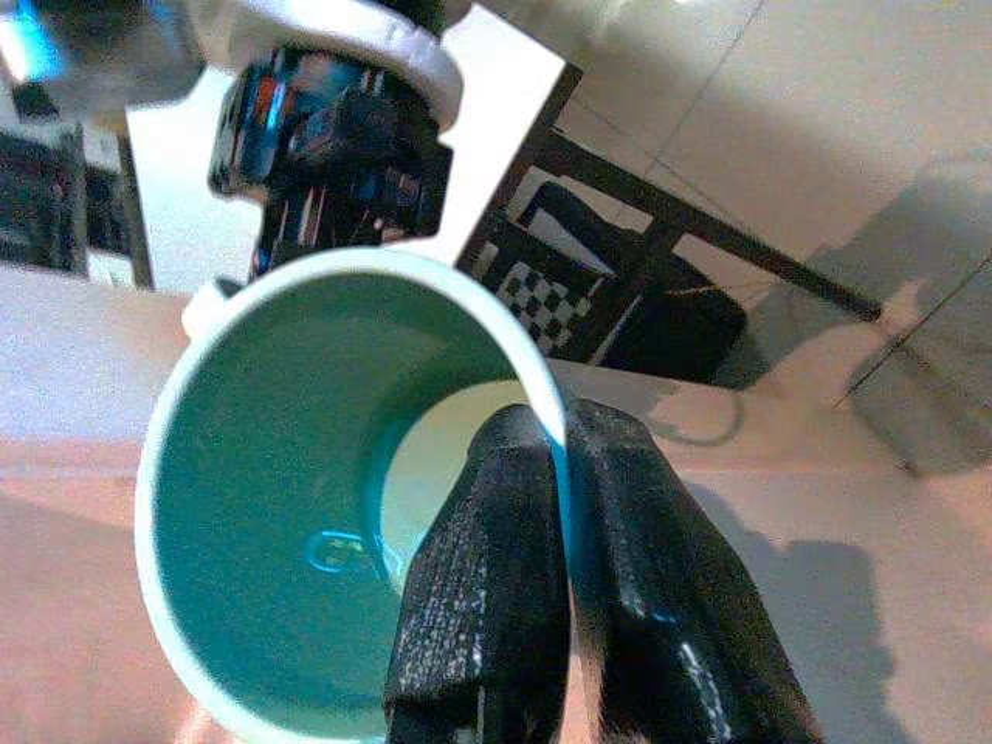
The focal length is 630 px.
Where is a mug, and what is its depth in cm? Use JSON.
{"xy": [290, 489], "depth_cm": 14.0}
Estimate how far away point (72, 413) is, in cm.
23.5
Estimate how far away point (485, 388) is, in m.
0.150
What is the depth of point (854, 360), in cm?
87.3
